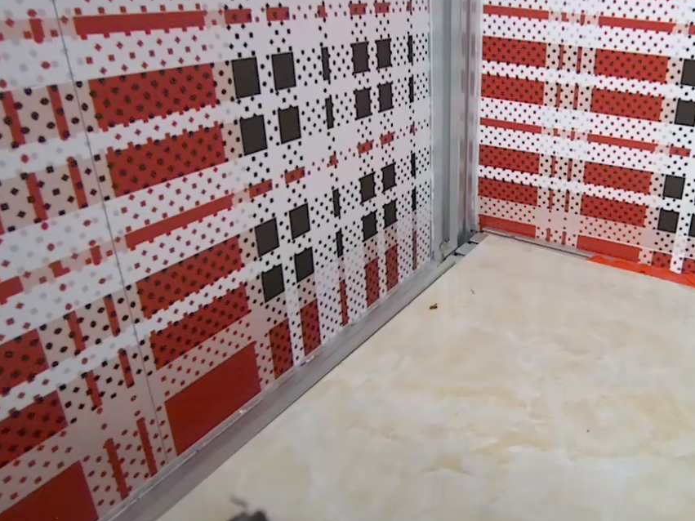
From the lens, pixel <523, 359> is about 374 mm away.
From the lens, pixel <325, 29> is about 417 mm away.
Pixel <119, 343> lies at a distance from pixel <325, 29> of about 229 mm.
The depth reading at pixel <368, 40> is 453 mm.
